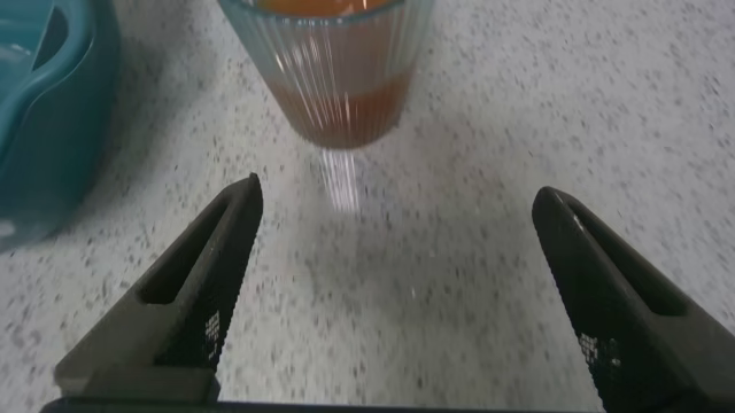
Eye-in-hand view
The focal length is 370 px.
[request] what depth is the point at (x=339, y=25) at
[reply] 10.9 cm
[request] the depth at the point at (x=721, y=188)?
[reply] 20.4 cm
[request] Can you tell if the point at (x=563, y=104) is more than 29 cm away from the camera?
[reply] No
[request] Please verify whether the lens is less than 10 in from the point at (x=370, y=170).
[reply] Yes
